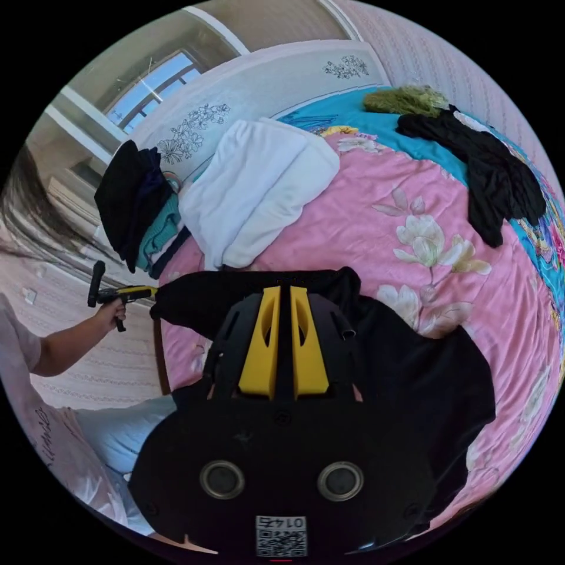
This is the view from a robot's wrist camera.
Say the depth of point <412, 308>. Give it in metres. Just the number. 0.189
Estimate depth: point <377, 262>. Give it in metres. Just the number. 0.226
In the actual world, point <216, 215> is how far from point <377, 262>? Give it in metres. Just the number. 0.280
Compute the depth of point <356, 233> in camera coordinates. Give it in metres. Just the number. 0.252
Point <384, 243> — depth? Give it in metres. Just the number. 0.228
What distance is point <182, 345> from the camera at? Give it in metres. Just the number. 0.330
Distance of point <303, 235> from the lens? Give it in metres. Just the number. 0.294
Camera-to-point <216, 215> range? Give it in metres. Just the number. 0.263
